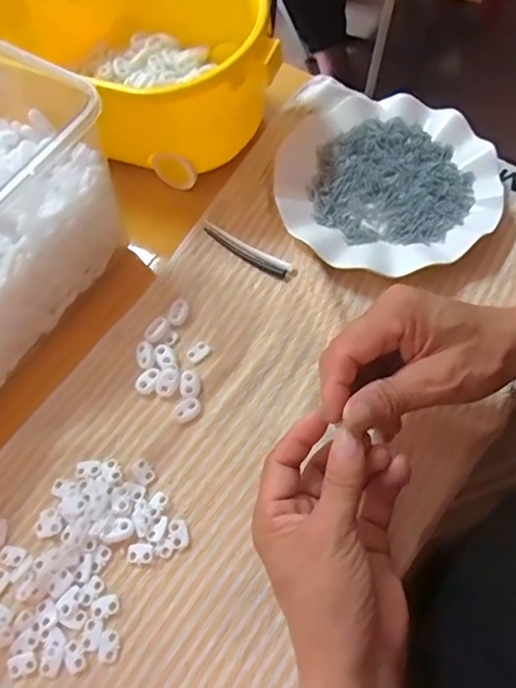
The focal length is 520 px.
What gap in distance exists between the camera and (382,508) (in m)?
0.307

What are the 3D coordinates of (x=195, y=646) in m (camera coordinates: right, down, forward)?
(-0.039, 0.191, 0.320)

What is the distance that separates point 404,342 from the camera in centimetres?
28.4

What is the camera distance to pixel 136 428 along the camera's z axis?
0.390 m

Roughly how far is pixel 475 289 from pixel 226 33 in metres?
0.327

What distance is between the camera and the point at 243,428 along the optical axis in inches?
14.97

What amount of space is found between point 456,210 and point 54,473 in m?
0.373

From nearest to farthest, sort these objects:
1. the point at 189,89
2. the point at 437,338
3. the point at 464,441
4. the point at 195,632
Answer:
the point at 437,338, the point at 195,632, the point at 464,441, the point at 189,89

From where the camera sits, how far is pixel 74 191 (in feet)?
1.254

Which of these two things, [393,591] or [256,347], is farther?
[256,347]

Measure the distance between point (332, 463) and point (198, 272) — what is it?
22.3 centimetres

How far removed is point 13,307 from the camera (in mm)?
376

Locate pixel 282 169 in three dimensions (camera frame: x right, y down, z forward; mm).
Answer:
(22, -145, 451)

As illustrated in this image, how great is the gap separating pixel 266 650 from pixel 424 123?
1.441ft

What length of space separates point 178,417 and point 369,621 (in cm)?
19.7

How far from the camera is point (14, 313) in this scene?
1.243 feet

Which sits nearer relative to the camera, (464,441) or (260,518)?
(260,518)

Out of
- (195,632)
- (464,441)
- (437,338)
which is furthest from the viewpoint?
(464,441)

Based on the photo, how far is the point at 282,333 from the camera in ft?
1.341

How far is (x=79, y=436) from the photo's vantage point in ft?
1.296

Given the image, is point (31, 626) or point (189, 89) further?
point (189, 89)

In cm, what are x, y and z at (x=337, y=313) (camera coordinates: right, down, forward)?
(6.3, -2.3, 40.7)

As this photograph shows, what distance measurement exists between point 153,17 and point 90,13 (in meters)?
0.059
